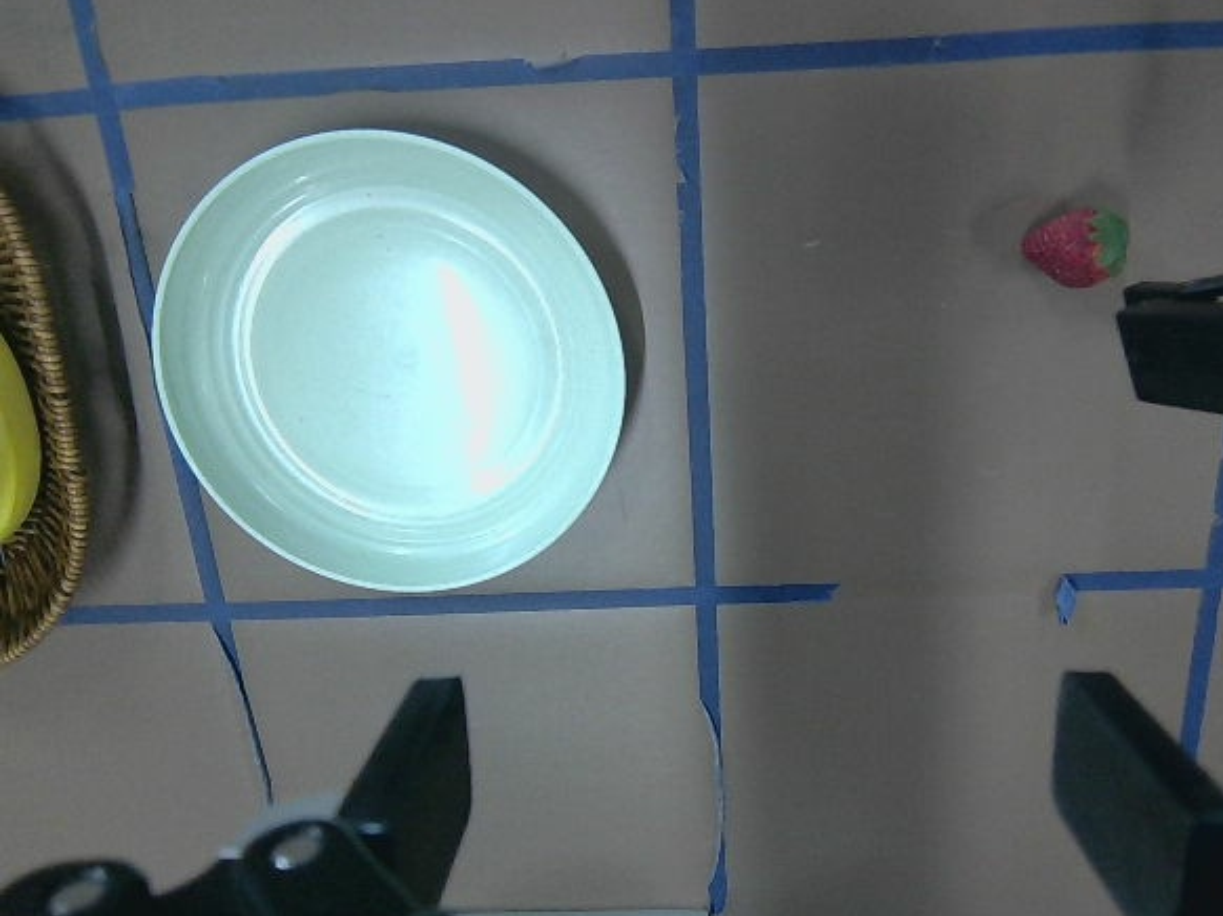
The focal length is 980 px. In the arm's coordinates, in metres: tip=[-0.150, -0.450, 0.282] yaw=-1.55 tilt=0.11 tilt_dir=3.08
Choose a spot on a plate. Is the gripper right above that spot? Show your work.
Plate: at (389, 368)
Spot straight below the gripper: (734, 344)
Offset right in the picture ≈ -0.150 m
Offset up in the picture ≈ -0.007 m
Picture right, in the arm's axes = (cos(yaw), sin(yaw)) = (cos(-1.55), sin(-1.55)) = (0.021, -1.000)
Picture up, in the arm's axes = (-sin(yaw), cos(yaw)) = (1.000, 0.021)
Move = offset right · picture right + offset up · picture up = -0.150 · (0.021, -1.000) + (-0.007) · (1.000, 0.021) = (-0.010, 0.150) m
Target = tip + move = (-0.150, -0.450) + (-0.010, 0.150) = (-0.160, -0.300) m
Distance to move = √((-0.010)² + 0.150²) = 0.150 m
Lined up (within 0.02 m)? 0.150 ≥ 0.02, so no
